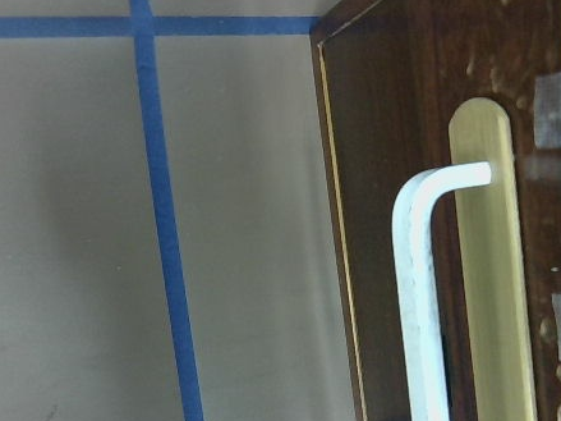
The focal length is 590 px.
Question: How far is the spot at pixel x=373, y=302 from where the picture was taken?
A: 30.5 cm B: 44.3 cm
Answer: A

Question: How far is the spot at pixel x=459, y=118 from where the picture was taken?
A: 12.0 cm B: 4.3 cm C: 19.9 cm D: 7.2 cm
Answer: C

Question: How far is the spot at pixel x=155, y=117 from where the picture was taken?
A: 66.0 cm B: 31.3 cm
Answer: B

